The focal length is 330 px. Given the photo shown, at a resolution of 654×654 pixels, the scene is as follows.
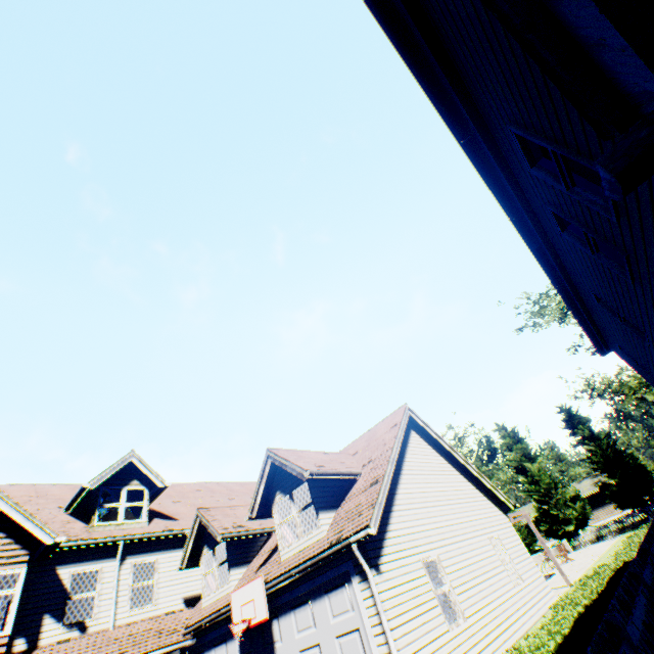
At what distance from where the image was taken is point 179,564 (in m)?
13.9

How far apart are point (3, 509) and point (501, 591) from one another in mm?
16257

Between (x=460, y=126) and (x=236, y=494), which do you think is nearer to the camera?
(x=460, y=126)

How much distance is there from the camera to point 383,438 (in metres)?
12.6

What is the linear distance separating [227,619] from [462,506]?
30.2 ft

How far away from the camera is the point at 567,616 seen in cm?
927

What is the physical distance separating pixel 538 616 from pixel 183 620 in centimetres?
1277

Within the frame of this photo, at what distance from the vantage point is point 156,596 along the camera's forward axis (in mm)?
12719

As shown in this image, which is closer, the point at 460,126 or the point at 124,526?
the point at 460,126

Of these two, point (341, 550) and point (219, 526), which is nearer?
point (341, 550)

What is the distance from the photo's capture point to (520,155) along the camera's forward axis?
483 centimetres

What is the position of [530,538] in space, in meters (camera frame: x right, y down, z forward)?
(22.31, 23.09, 35.78)

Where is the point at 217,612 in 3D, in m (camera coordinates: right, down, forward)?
(-3.59, 9.33, 10.68)

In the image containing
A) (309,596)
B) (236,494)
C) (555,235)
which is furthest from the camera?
(236,494)

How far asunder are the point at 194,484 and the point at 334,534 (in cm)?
1595

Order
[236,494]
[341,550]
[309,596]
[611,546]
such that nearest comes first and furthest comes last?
[341,550]
[309,596]
[236,494]
[611,546]

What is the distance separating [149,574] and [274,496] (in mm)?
9174

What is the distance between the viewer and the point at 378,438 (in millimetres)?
13117

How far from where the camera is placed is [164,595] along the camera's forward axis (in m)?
12.9

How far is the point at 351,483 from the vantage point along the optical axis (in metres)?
11.3

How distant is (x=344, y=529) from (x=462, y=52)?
10.0m

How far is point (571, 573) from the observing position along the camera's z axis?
18.0 m

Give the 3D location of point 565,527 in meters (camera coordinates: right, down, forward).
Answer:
(24.03, 20.23, 32.94)
